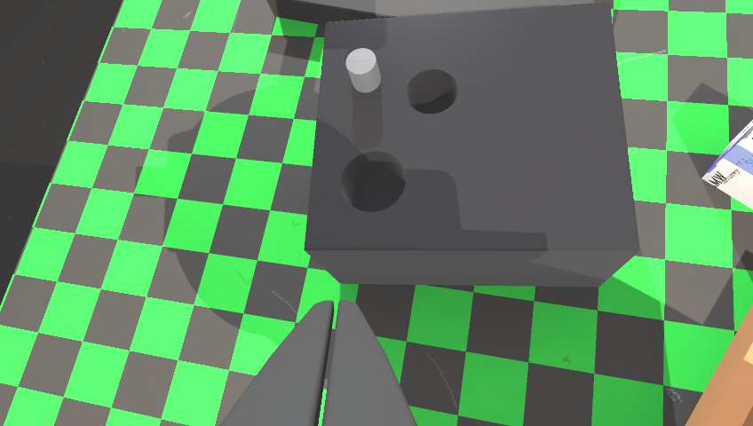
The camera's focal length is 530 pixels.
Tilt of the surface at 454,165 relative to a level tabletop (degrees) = 0°
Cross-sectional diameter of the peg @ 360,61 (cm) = 1.0 cm
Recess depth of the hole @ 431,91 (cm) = 1.9 cm
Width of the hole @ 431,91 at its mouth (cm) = 1.7 cm
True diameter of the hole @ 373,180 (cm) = 2.1 cm
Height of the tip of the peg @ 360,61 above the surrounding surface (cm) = 1.1 cm
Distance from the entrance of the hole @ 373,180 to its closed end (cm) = 1.7 cm
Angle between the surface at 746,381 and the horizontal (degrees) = 0°
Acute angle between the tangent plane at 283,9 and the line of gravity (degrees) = 0°
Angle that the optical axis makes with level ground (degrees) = 68°
